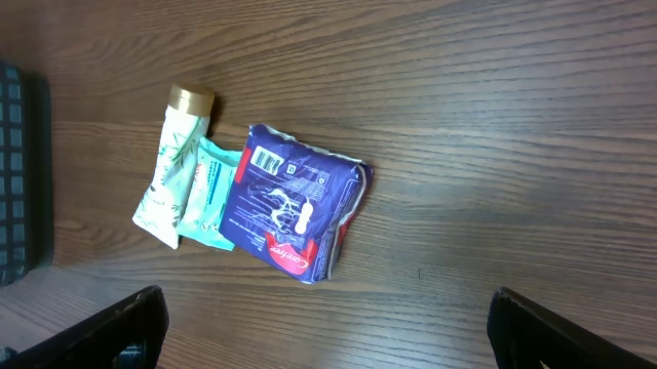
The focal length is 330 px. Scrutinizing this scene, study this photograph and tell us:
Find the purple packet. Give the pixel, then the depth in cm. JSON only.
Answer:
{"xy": [293, 205], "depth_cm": 31.6}

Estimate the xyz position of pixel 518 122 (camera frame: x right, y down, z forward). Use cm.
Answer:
(17.1, -5.3, 29.2)

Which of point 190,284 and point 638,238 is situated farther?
point 190,284

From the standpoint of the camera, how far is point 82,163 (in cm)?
52.5

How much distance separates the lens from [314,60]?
1.202 feet

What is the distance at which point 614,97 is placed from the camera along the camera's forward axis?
266 mm

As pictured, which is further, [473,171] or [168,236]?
[168,236]

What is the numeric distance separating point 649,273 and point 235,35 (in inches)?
18.37

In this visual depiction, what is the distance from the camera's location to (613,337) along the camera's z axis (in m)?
0.270

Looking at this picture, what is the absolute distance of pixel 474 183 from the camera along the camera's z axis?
307 millimetres

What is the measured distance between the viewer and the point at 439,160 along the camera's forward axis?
1.044 feet

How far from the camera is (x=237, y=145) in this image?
408mm

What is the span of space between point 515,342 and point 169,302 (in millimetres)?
479

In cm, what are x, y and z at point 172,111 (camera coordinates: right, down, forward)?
(-17.2, -8.1, 37.3)

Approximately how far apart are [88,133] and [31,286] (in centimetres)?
31.5

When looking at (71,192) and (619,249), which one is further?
(71,192)

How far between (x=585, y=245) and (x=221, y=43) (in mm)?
438

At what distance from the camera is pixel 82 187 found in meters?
0.527
